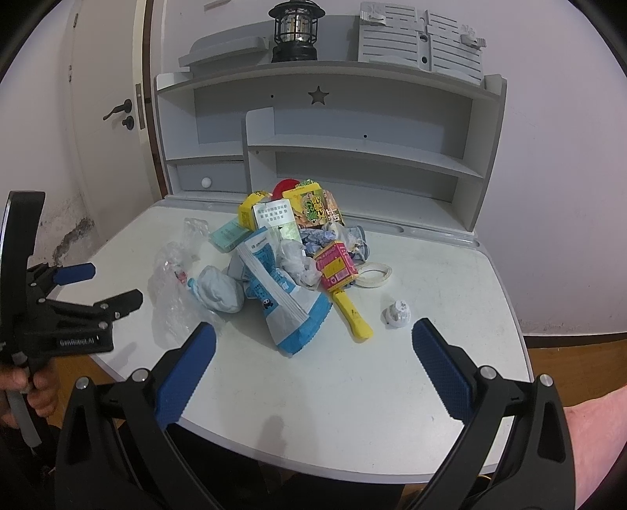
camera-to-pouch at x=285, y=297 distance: 8.8 inches
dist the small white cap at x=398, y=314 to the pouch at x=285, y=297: 5.0 inches
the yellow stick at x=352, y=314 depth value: 10.4 inches
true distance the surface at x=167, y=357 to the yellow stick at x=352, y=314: 8.5 inches
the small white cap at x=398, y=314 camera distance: 10.0 inches
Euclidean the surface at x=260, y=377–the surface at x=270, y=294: 3.3 inches
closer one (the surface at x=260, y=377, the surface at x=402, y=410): the surface at x=402, y=410
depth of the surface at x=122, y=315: 5.6 inches
